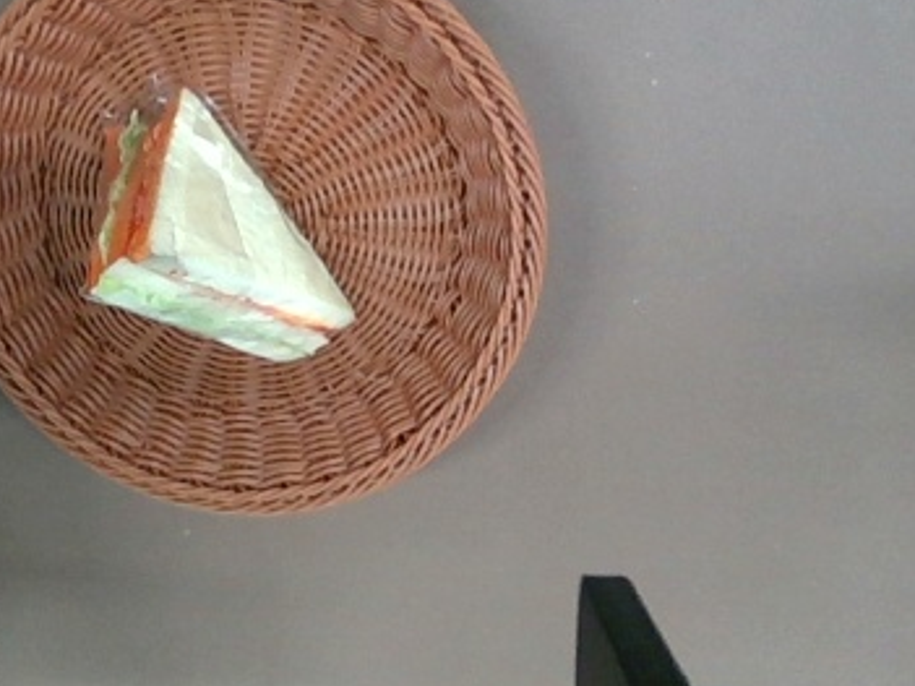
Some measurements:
To reach the sandwich at [209, 241], the basket at [410, 69] would have to move horizontally in the image, toward the left.
The basket at [410, 69] is the target; the vertical direction the sandwich at [209, 241] needs to travel in the image is up.
